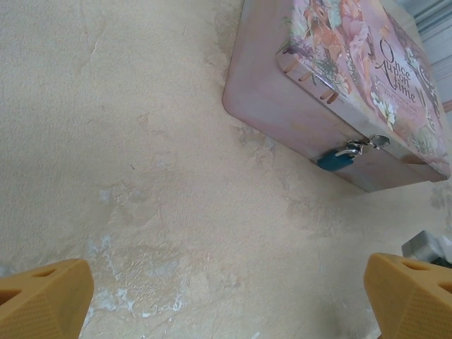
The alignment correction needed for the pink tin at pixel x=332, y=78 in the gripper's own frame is 7 cm right and 4 cm up.
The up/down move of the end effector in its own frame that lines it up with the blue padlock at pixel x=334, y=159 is 4 cm down.
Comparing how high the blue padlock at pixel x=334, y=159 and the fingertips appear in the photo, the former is higher.
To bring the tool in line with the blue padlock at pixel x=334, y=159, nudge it right.
